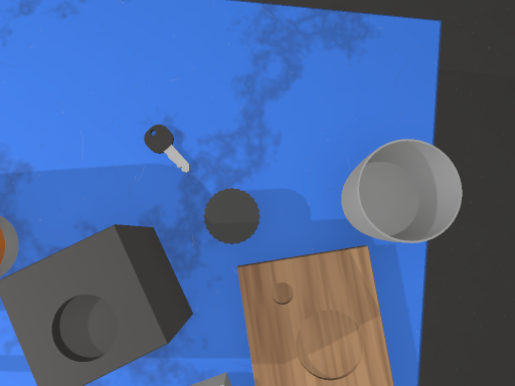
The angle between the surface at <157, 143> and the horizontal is 0°.
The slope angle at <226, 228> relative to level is 0°.
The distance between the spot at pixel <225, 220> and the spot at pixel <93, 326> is 96 millimeters.
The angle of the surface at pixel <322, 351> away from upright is 90°.
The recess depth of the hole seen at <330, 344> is 4 millimeters.
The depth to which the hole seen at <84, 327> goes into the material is 8 millimeters.
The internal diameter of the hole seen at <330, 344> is 43 millimeters.
